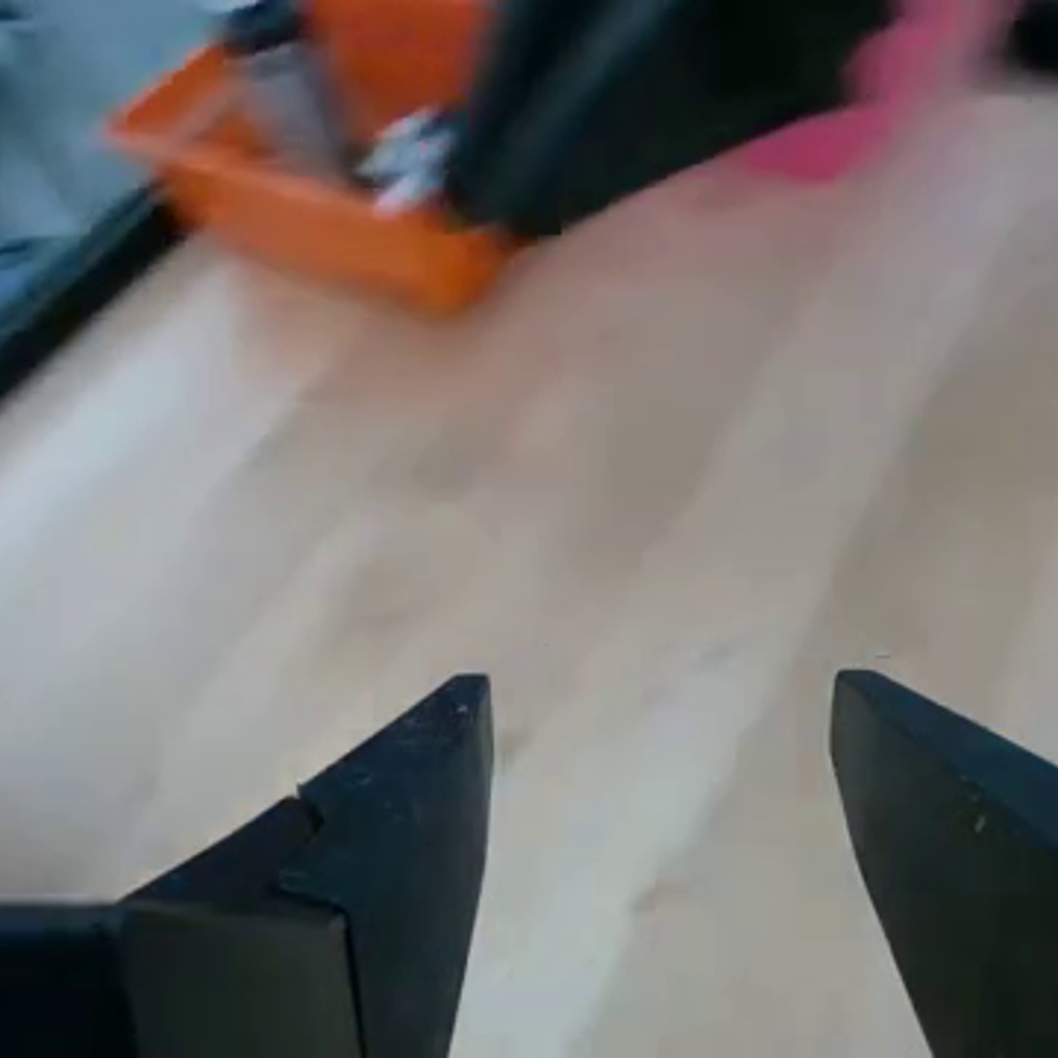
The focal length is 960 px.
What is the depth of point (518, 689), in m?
0.25
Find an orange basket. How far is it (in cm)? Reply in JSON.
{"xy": [304, 221], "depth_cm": 31.8}
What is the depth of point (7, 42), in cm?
251.2
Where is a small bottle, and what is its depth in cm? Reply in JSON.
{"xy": [304, 142], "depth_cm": 35.1}
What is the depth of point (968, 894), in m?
0.08
